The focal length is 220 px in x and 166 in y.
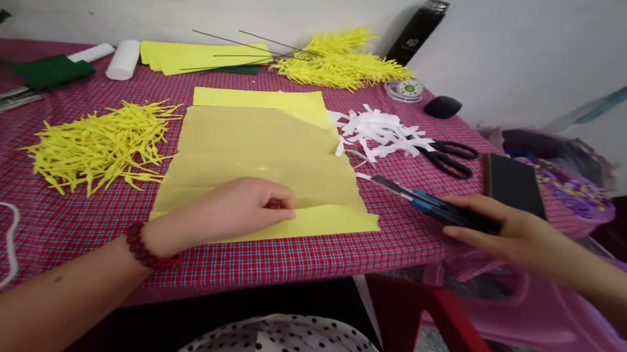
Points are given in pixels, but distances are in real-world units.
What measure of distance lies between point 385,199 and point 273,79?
1.269 feet

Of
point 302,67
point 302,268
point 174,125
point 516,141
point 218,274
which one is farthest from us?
point 516,141

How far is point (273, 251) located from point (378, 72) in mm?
503

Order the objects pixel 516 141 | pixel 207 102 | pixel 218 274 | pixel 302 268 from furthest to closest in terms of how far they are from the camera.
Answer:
pixel 516 141 → pixel 207 102 → pixel 302 268 → pixel 218 274

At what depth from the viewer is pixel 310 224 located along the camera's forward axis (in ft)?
0.841

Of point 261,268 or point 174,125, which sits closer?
point 261,268

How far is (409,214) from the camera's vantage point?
1.040 ft

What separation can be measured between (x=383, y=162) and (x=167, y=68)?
478mm

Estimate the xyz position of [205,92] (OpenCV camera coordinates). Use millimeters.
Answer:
(-201, -208, 354)

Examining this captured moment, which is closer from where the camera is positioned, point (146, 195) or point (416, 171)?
point (146, 195)

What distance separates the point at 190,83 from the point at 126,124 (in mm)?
190

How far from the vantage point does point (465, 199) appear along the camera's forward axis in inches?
10.99

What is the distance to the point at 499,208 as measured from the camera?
0.866 ft

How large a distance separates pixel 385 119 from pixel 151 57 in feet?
1.617

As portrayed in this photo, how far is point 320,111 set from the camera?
1.287 feet

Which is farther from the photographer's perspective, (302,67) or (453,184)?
(302,67)

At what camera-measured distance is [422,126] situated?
0.454 meters

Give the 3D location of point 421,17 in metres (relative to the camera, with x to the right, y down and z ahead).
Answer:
(0.235, -0.459, 0.444)

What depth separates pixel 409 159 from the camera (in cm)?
37.8

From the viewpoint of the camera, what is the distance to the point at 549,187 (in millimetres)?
793

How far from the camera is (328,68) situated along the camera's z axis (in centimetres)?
43.5

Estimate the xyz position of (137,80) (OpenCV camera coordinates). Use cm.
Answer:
(-33.1, -23.8, 33.6)

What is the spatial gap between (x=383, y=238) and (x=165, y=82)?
19.52 inches
